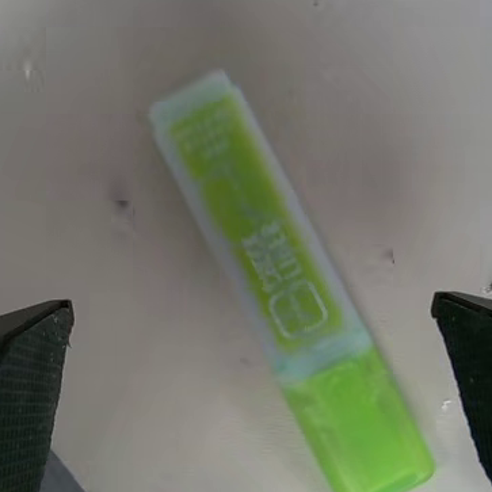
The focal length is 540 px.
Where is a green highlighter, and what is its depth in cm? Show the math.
Pixel: (289, 288)
Edges: (251, 311), (333, 270)
Apparent span = sqrt((333 - 251)**2 + (311 - 270)**2) = 92 px
Physical span ~ 2.3 cm
Distance from the camera = focal length * physical span / apparent span = 540 * 2.3 / 92 = 13.5 cm
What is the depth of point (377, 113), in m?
0.138
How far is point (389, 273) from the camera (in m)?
0.135
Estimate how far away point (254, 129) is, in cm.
13.9
